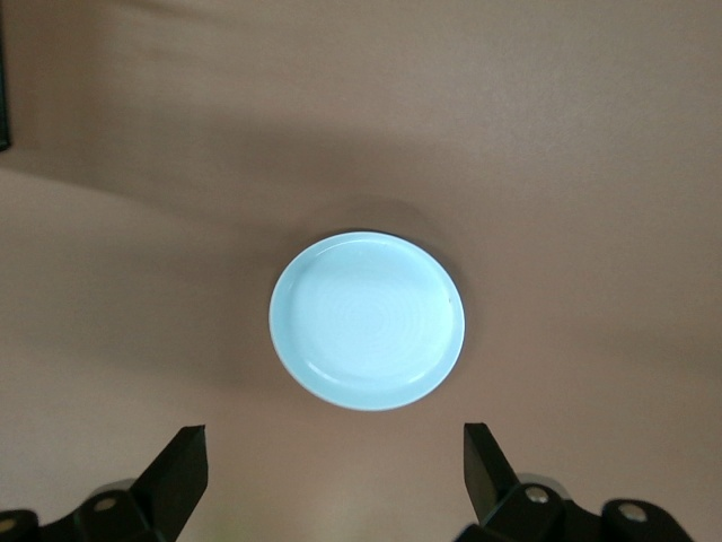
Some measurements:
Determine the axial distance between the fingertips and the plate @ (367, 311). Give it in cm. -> About 26.2 centimeters.
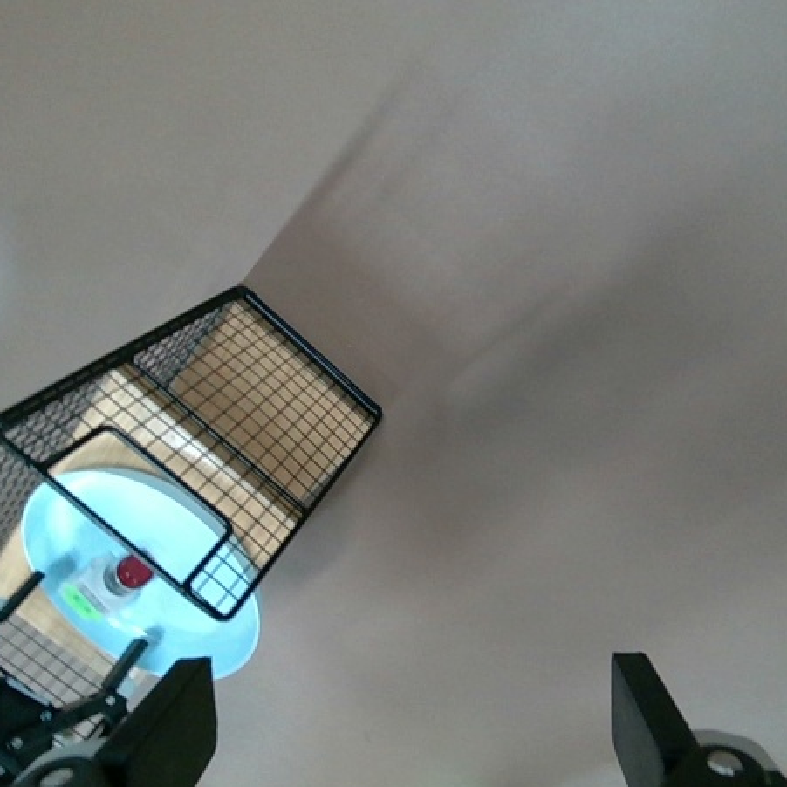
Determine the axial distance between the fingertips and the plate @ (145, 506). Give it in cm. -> About 27.4 centimeters.
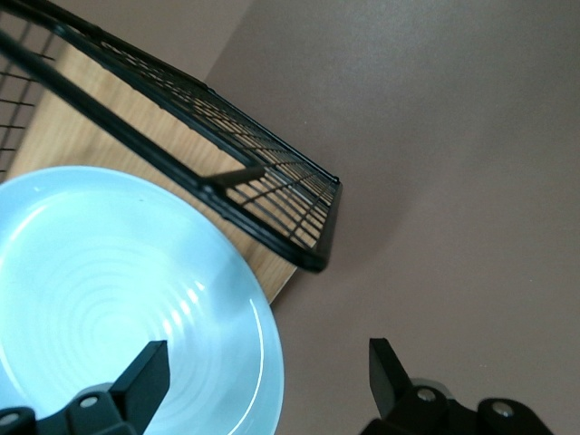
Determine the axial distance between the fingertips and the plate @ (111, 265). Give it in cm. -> About 1.6 centimeters.
